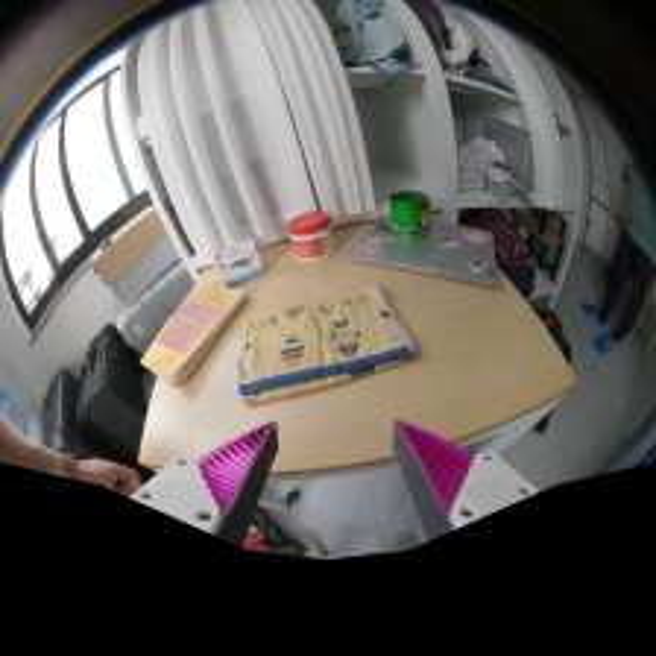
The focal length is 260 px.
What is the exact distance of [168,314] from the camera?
2.735ft

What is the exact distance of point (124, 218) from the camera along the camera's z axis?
77.5cm

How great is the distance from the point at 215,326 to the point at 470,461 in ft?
1.50

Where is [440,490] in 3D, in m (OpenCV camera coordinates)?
(0.043, 0.062, 0.075)

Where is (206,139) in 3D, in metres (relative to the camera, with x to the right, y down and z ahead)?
(-0.278, -0.429, 0.410)

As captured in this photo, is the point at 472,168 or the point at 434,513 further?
the point at 472,168

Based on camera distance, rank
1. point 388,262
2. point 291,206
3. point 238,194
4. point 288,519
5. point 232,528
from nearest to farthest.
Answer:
1. point 232,528
2. point 388,262
3. point 238,194
4. point 291,206
5. point 288,519

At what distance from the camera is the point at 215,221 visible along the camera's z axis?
536 millimetres

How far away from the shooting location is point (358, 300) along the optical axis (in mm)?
435

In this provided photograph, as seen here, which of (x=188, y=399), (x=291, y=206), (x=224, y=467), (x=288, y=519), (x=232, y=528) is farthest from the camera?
(x=288, y=519)

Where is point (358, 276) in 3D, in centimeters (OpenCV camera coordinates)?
(5.9, -9.9, 49.3)

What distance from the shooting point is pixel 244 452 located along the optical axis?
0.11m

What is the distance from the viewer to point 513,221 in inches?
49.10

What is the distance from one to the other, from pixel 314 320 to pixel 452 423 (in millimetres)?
261

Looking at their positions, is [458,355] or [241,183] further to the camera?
[241,183]

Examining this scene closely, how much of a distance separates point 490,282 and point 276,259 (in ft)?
1.58

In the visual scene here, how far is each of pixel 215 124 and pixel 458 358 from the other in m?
0.67

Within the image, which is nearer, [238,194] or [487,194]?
[238,194]

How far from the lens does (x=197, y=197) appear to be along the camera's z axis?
476 mm

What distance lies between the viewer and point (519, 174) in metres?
0.50

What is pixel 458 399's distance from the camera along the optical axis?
28.3cm

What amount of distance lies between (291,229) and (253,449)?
0.49m

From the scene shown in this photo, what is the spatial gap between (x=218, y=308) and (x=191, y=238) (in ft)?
0.73
